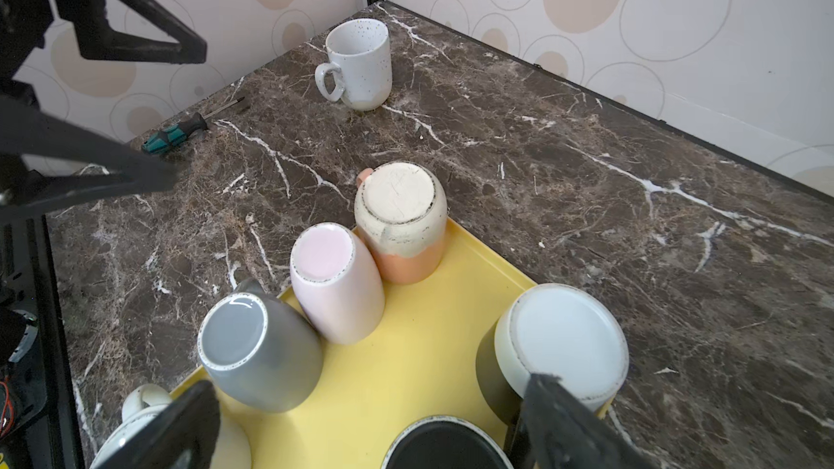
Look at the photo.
[request] are my fingertips right of the speckled mug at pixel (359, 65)? Return a boolean.
[reply] true
[request] In comparison to the speckled mug, how is the tray at pixel (400, 377) placed relative to the camera: closer or farther?
[reply] closer
[request] Judging by the image, which way, down or up, should the tray at pixel (400, 377) go to reach the speckled mug?
[reply] up
[request] Lateral alignment with the tray at pixel (400, 377): which direction should the gripper move?
[reply] right
